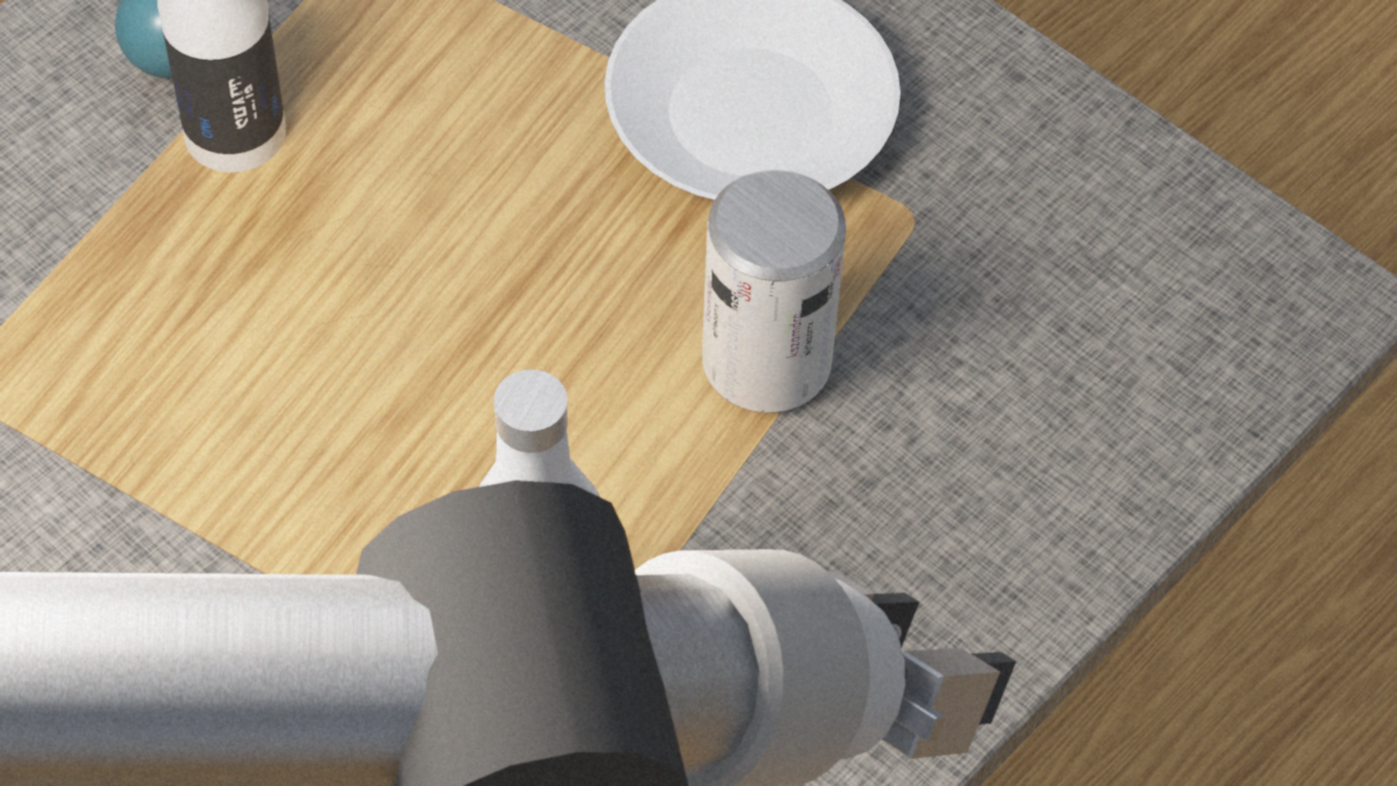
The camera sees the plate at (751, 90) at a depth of 158 centimeters.
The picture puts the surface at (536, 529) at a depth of 80 centimeters.
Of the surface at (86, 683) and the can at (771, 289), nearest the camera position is the surface at (86, 683).
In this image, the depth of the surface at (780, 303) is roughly 139 centimeters.
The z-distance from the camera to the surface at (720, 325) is 142 centimeters.
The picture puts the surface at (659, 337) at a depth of 150 centimeters.
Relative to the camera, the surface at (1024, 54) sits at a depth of 161 centimeters.
